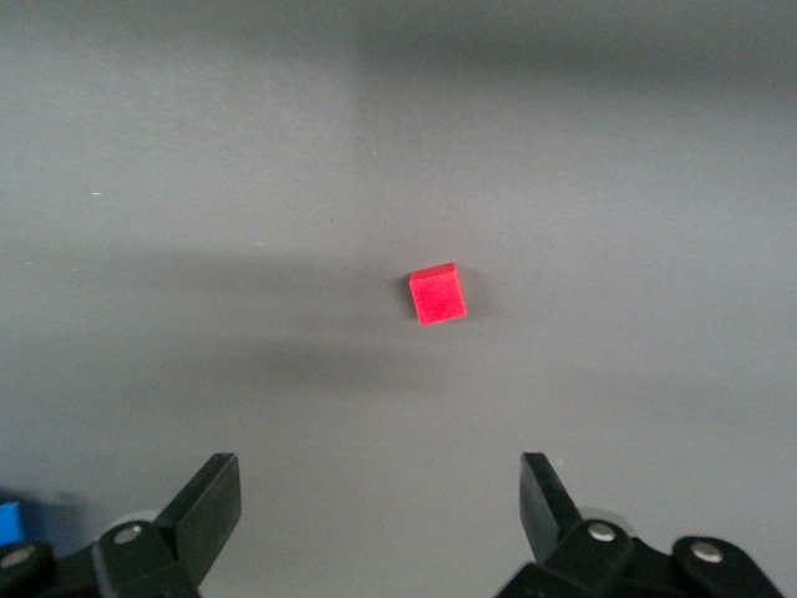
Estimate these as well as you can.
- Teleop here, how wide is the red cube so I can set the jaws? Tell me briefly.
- The real width of the red cube is roughly 0.036 m.
